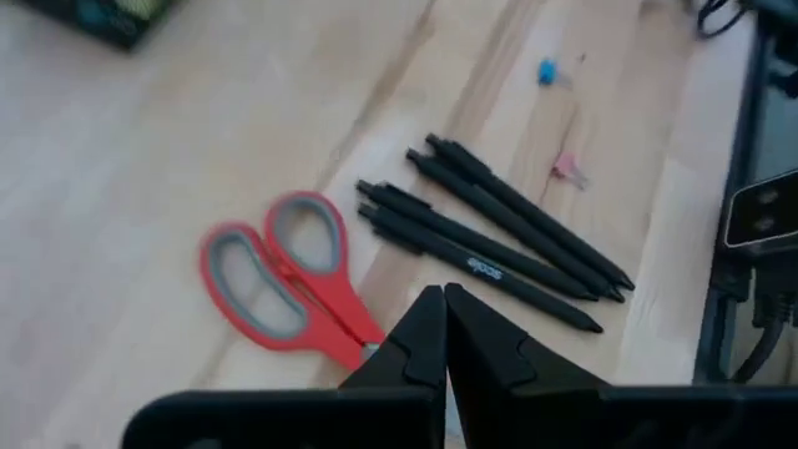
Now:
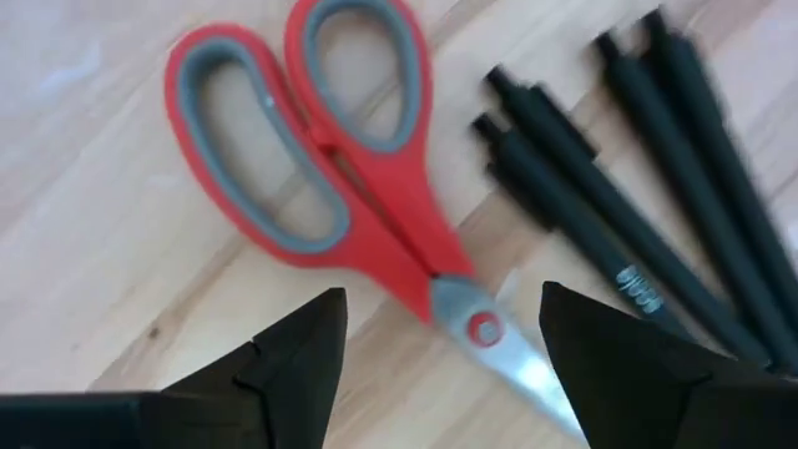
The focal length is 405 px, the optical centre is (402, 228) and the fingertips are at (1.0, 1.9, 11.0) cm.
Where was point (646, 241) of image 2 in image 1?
[480, 243]
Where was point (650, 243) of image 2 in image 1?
[483, 244]
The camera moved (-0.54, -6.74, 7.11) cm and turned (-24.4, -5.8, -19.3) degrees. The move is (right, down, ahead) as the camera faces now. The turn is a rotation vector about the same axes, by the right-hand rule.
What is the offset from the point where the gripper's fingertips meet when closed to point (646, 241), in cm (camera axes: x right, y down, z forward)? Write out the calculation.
In image 1: (480, 243)
Lens distortion: small
Corrected for the turn = (480, 243) rotated by (24.4, 5.8, 19.3) degrees = (550, 100)
Parallax in y = 100 − 241 = -141 px
Pixels from centre = 100 − 228 = -128 px
Depth = (focal length × move down − pixels from centre × move ahead) ÷ parallax = (405 × (-6.74) − (-128) × 7.11) ÷ (-141) = (-2729.7 − (-910.08)) ÷ (-141) = -1819.62 ÷ (-141) = 12.9 cm
Right of the camera = (x − centre x) × depth ÷ focal length = (646 − 402) × 12.9 ÷ 405 = 7.8 cm
Down from the camera = (y − centre y) × depth ÷ focal length = (241 − 228) × 12.9 ÷ 405 = 0.4 cm
Offset = (right, down, depth) − fingertips = (7.8, 0.4, 12.9) − (1.0, 1.9, 11.0) = (6.8, -1.5, 1.9) cm
If I closed now, would that point be between the fingertips? no
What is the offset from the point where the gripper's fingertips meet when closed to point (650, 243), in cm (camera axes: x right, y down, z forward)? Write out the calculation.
In image 1: (483, 244)
Lens distortion: small
Corrected for the turn = (483, 244) rotated by (24.4, 5.8, 19.3) degrees = (553, 102)
Parallax in y = 102 − 243 = -141 px
Pixels from centre = 102 − 228 = -126 px
Depth = (focal length × move down − pixels from centre × move ahead) ÷ parallax = (405 × (-6.74) − (-126) × 7.11) ÷ (-141) = (-2729.7 − (-895.86)) ÷ (-141) = -1833.84 ÷ (-141) = 13.0 cm
Right of the camera = (x − centre x) × depth ÷ focal length = (650 − 402) × 13.0 ÷ 405 = 8.0 cm
Down from the camera = (y − centre y) × depth ÷ focal length = (243 − 228) × 13.0 ÷ 405 = 0.5 cm
Offset = (right, down, depth) − fingertips = (8.0, 0.5, 13.0) − (1.0, 1.9, 11.0) = (7.0, -1.4, 2.0) cm
If I closed now, would that point be between the fingertips? no
